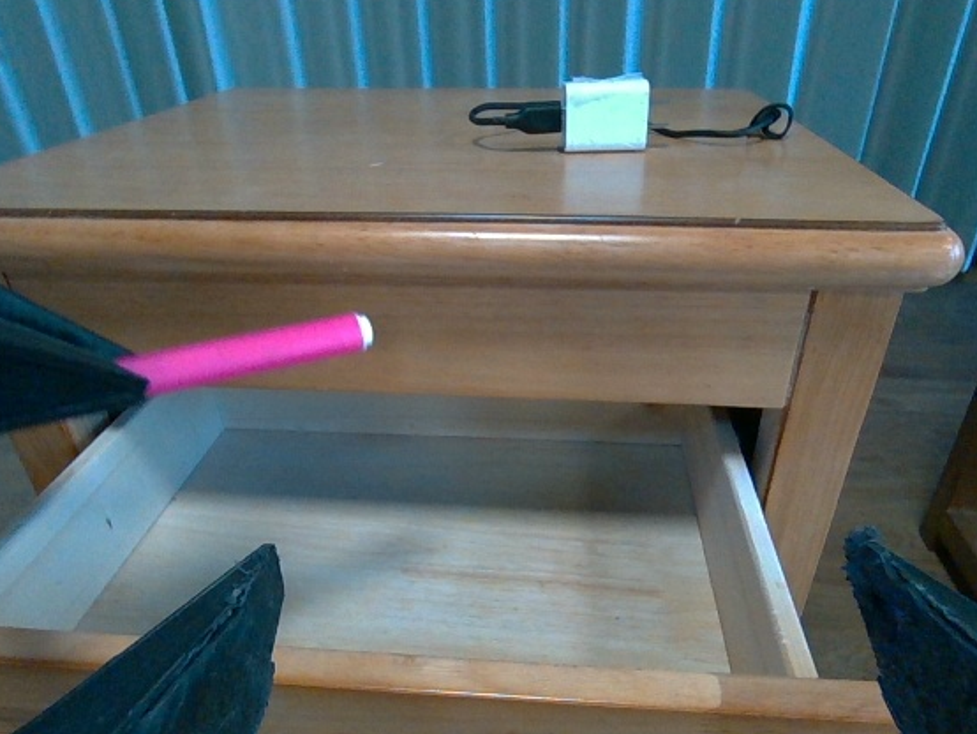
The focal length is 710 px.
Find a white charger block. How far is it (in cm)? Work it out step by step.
Position in the image: (607, 110)
Edges: (565, 112), (648, 112)
Apparent size = 648 - 565 = 83 px
Physical size: about 4.7 cm
Distance = focal length * physical size / apparent size = 710 * 4.7 / 83 = 40.2 cm
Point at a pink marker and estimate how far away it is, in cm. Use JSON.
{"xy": [168, 378], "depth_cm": 19.1}
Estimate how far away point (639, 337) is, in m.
0.317
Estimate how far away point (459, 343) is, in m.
0.327
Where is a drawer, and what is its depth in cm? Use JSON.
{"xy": [540, 607], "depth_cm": 38.4}
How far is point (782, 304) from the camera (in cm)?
30.3
